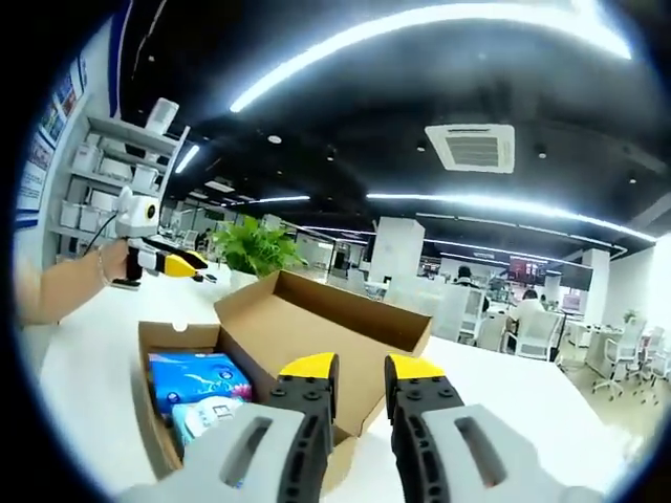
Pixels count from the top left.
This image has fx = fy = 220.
Quick one: the packs at pixel column 199, row 383 or the point at column 459, row 403, which is farther out from the camera? Return JSON.
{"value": "packs at pixel column 199, row 383"}
Order the plant at pixel column 252, row 246 and the point at column 516, row 320 by distance to the camera: which is closest? Return JSON.
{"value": "plant at pixel column 252, row 246"}
the box at pixel column 315, row 314 further than 3 feet from cam
Return JSON.
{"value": false}
Tell me the distance from the viewpoint to the point at column 500, row 191. Report lengths in feet. Return JSON.
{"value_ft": 9.3}
Which one is deeper in the image, the point at column 192, row 119 or the point at column 516, row 122? Return JSON.
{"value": "point at column 192, row 119"}
How far into the scene is the point at column 326, row 219, counting from the camera? Report lengths in feet. Return JSON.
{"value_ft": 18.1}
Give me the range from the camera to the point at column 367, row 238. Report lengths in feet. Return JSON.
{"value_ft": 18.6}
Measure the straight-line distance from the plant at pixel column 252, row 246 to the box at pixel column 315, row 314. Report lengths in feet. Return JSON.
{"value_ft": 1.5}
